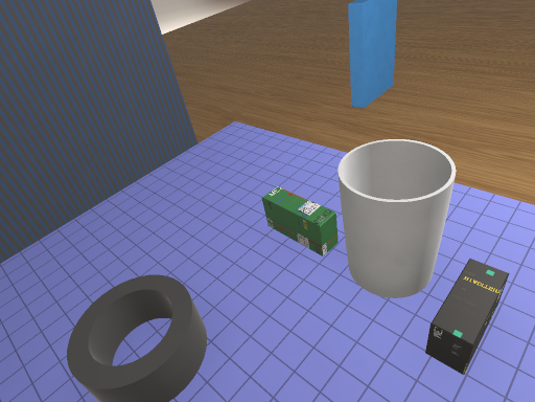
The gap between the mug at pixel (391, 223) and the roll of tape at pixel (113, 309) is 157 millimetres.
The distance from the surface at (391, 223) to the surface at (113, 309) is 270 millimetres.
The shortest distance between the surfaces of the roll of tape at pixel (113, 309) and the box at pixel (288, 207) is 139 millimetres.
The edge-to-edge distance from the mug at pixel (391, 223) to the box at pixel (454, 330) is 25 millimetres.
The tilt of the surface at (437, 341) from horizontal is 90 deg.
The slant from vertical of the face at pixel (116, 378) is 90 deg.
